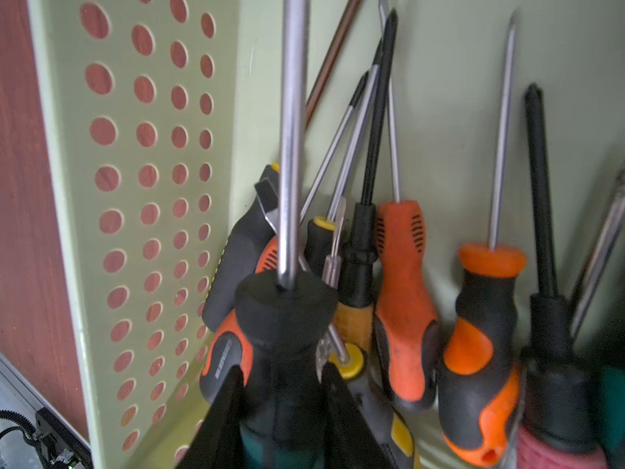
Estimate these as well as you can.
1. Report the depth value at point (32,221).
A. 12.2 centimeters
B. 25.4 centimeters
B
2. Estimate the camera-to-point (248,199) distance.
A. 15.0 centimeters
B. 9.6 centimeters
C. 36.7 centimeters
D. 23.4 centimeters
A
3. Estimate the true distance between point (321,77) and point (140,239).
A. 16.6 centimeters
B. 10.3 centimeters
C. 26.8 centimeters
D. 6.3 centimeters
B
